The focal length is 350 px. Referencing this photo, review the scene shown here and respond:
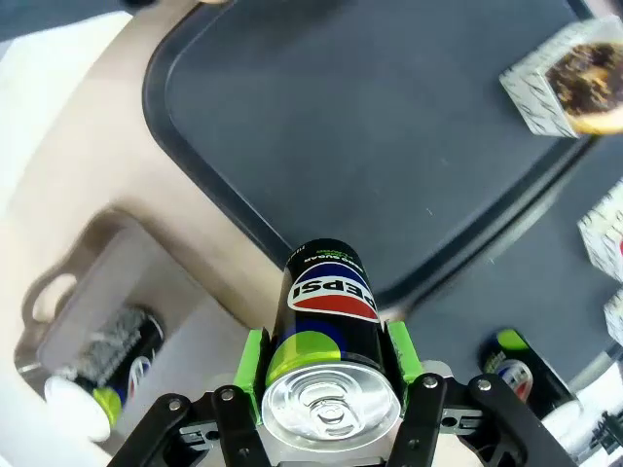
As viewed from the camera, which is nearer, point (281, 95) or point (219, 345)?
point (281, 95)

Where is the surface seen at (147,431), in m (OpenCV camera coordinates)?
(-0.048, 0.057, 0.086)

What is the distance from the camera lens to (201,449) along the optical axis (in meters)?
0.095

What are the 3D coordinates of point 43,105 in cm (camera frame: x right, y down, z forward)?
(-22.8, -11.3, 22.3)

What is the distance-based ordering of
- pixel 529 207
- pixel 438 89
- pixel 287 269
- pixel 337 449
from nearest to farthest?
pixel 337 449 < pixel 287 269 < pixel 438 89 < pixel 529 207

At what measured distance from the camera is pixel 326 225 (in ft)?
0.827

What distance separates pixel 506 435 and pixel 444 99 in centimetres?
21.5

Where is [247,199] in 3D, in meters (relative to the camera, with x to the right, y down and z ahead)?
(-0.045, -0.027, 0.246)

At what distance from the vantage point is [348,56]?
0.706 ft

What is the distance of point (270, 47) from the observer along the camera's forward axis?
0.213m

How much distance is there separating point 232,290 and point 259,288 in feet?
0.071

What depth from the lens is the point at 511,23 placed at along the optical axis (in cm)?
20.1

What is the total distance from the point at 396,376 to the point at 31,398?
19.12 inches

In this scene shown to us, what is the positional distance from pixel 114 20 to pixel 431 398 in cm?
30.7

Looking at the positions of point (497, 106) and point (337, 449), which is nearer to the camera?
point (337, 449)

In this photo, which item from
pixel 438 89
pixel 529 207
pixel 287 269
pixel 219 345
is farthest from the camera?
pixel 219 345

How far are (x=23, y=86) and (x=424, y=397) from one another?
362 mm

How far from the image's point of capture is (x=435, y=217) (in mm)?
250

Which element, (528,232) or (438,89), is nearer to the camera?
(438,89)

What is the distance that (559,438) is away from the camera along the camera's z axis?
18.6 centimetres

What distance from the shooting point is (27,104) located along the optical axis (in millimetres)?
222

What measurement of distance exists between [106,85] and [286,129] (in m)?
0.146

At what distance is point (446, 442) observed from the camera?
1.083 feet
